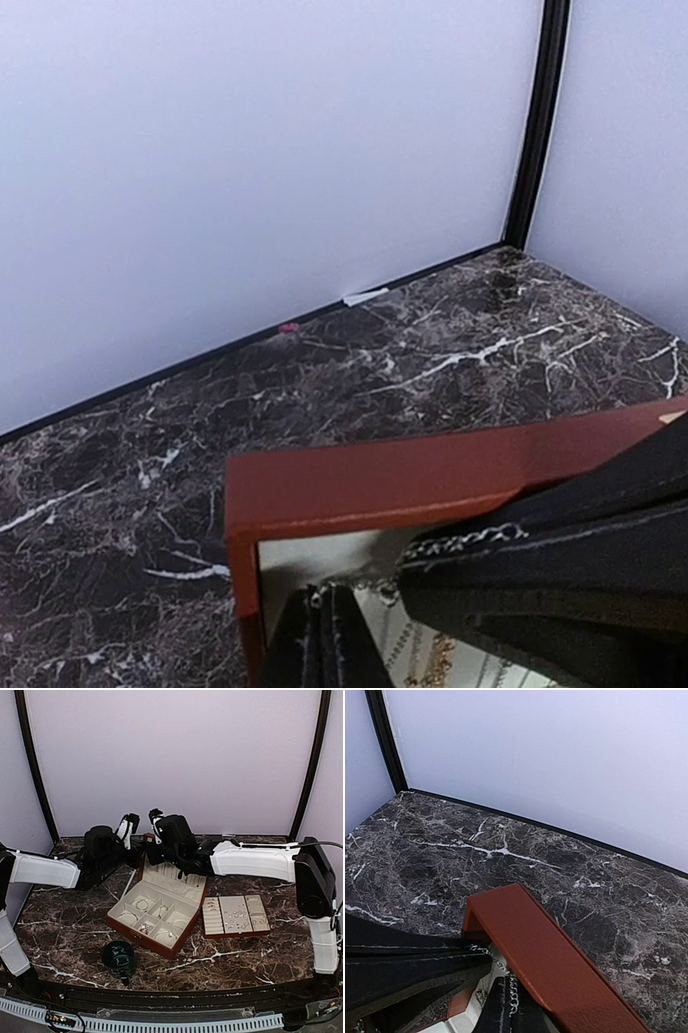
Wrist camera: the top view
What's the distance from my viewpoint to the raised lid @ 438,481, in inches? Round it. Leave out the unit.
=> 4
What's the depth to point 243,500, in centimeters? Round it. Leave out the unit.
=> 9
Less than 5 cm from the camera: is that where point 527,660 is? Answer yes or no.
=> No.
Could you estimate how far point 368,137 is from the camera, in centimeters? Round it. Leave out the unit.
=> 49
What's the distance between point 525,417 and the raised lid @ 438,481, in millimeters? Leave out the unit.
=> 361
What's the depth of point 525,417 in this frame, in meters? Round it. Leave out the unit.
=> 0.42
